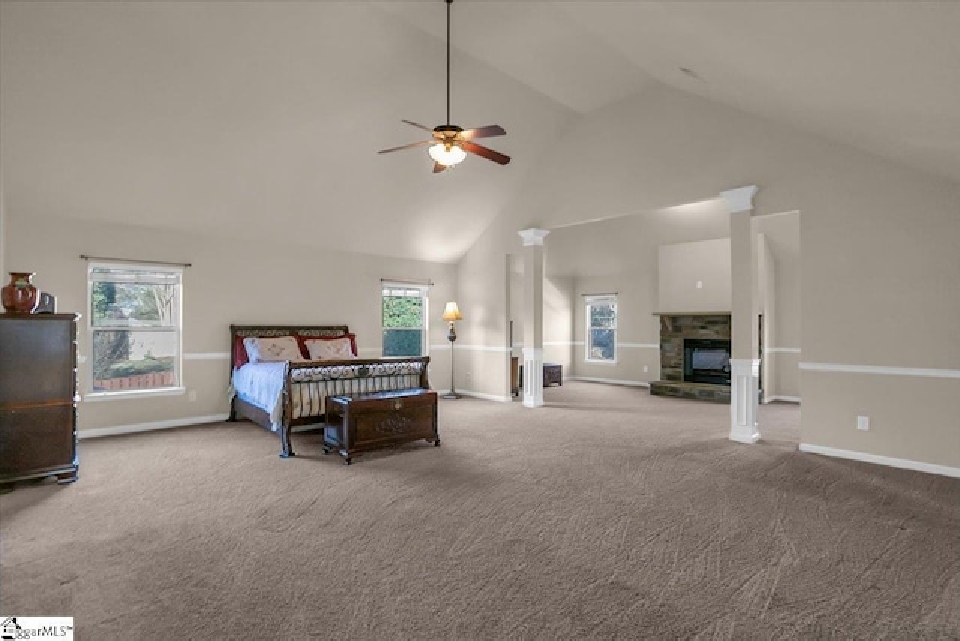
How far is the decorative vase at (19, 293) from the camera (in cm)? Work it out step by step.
Edge pixels: (19, 271), (19, 314)
True span ≈ 32.6 cm
Span in the image = 314 - 271 = 43 px
Focal length ≈ 490 px
Depth = focal length × true span / span in the image = 490 × 32.6 / 43 = 371.5 cm
